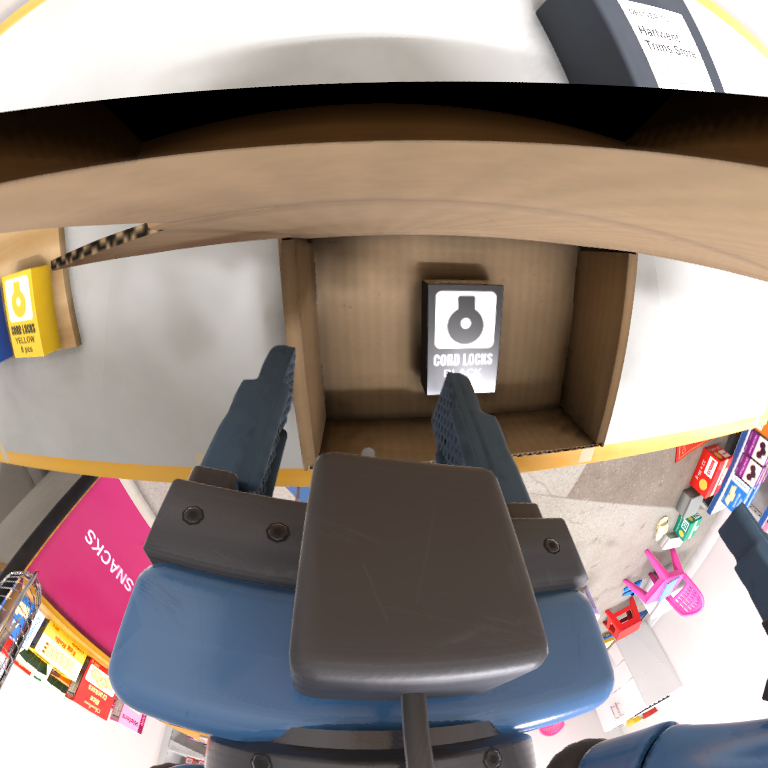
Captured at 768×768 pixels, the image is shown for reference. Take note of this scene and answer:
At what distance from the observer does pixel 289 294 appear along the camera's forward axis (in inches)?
7.13

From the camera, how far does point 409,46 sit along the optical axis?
17.5cm

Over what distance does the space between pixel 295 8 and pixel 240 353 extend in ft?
0.924

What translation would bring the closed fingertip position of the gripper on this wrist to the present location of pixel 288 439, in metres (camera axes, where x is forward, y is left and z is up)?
(0.131, 0.073, -0.046)

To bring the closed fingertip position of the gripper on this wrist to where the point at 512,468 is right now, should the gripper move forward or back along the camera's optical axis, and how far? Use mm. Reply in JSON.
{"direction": "back", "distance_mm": 51}

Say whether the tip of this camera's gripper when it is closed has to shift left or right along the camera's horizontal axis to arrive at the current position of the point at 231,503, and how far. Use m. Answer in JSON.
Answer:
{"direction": "left", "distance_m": 0.024}

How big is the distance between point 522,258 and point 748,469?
2139mm

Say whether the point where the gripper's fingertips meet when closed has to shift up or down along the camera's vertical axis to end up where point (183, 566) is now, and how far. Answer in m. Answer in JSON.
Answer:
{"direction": "down", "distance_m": 0.033}

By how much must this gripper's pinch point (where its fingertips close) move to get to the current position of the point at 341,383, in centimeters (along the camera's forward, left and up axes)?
(11.2, 2.5, 0.1)

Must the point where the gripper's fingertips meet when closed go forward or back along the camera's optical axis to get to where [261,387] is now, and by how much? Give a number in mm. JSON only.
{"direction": "back", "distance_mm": 42}

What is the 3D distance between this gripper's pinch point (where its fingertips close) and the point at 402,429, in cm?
11.6

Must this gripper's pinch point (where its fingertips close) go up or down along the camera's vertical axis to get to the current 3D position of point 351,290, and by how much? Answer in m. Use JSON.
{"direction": "up", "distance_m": 0.066}

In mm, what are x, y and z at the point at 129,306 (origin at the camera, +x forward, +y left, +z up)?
(237, 209, 64)

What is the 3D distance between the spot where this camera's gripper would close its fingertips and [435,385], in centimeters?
9.8

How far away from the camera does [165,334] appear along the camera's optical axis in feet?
0.815

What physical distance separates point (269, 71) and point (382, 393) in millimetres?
264

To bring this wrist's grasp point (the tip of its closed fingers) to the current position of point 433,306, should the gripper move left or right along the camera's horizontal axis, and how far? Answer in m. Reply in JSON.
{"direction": "right", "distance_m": 0.039}

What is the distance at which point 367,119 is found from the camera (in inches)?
0.74

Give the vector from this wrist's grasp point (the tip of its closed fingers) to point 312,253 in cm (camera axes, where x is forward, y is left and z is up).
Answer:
(6.8, 4.1, 8.8)

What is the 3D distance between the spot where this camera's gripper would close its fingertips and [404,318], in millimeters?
109
